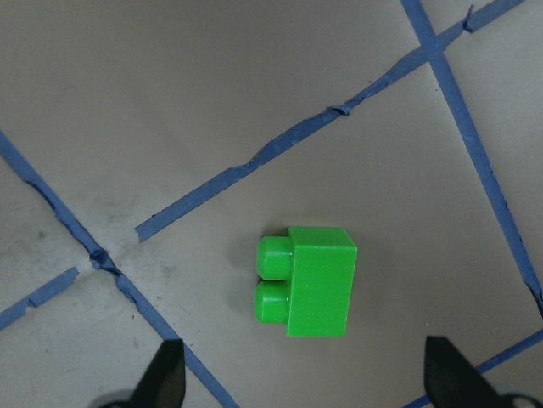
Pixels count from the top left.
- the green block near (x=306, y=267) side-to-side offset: 0.7 cm to the right
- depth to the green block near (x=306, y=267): 23.2 cm
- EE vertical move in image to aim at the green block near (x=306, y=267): up
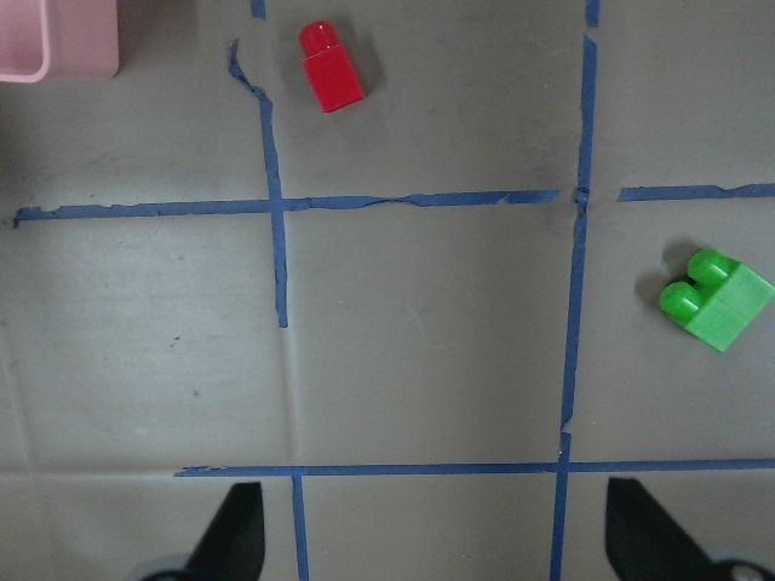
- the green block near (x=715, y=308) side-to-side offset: 23.3 cm to the right
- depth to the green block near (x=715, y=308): 42.3 cm
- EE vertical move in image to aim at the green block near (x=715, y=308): up
